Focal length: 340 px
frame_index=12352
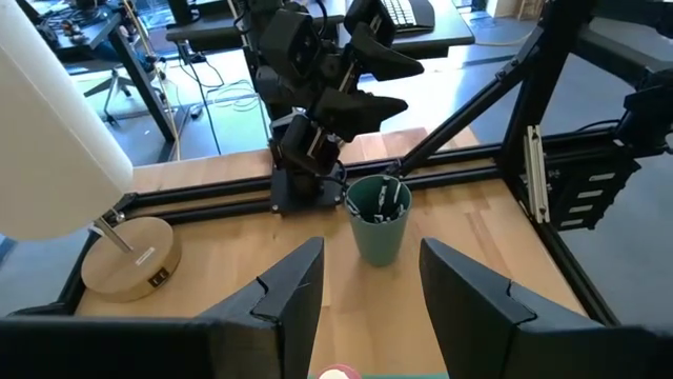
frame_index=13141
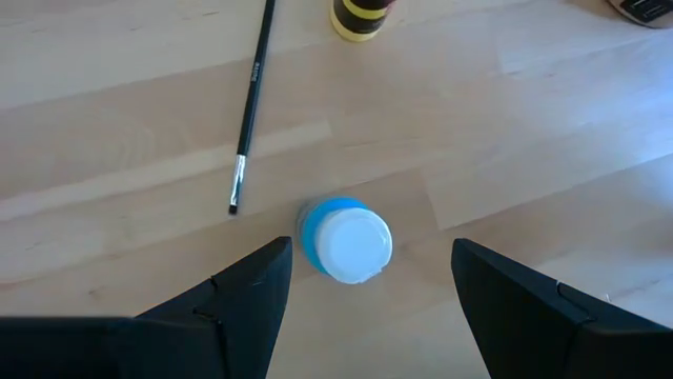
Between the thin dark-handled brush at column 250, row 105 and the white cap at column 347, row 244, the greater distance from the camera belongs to the thin dark-handled brush.
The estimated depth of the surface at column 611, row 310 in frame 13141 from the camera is 6.2 cm.
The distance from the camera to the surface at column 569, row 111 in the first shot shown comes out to 204.3 cm.
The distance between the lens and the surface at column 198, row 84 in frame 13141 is 20.3 cm.
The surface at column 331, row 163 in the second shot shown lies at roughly 21.9 cm from the camera.
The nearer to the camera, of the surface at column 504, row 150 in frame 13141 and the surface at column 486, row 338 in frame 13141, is the surface at column 486, row 338 in frame 13141.
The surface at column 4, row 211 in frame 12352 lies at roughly 35.4 cm from the camera.
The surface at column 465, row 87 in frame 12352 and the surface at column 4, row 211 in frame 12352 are 241.9 cm apart.
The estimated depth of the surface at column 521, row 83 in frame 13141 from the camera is 24.6 cm.
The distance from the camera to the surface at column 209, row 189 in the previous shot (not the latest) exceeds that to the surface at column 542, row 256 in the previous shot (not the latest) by 13.2 cm.
